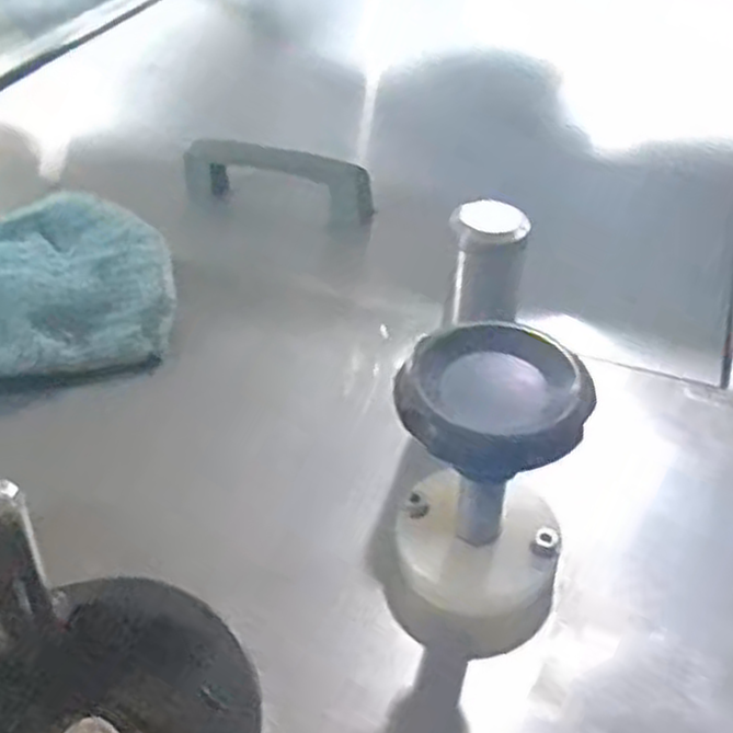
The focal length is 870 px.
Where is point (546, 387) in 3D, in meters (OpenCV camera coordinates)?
(0.069, 0.008, 0.335)

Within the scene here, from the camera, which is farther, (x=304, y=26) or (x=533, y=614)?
(x=304, y=26)

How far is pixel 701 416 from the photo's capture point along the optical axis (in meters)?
0.479

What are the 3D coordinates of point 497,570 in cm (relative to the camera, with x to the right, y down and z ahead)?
(5.7, 8.9, 38.0)

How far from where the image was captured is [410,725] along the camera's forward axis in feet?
1.110

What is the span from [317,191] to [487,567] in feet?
1.155

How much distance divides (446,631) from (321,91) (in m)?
1.168

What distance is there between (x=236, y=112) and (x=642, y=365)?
1.035 m

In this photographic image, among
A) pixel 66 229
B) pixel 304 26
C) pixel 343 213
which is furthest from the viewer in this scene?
pixel 304 26

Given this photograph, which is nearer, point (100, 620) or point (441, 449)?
point (100, 620)

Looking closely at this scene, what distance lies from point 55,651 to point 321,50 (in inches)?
48.39

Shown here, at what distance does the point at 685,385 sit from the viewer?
19.41 inches

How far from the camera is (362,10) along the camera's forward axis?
1322mm

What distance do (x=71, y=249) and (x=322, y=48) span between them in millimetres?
946

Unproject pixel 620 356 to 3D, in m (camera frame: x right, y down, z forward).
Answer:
(0.150, -0.006, 0.514)

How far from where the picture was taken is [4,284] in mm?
481

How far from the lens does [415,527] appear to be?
15.48 inches

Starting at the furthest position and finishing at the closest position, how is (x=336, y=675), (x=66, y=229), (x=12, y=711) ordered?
1. (x=66, y=229)
2. (x=336, y=675)
3. (x=12, y=711)

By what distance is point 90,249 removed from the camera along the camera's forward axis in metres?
0.502

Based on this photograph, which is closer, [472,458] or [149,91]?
[472,458]

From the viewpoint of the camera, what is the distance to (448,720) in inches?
13.58

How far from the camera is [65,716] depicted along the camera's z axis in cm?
25.0

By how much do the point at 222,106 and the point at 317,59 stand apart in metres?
0.170
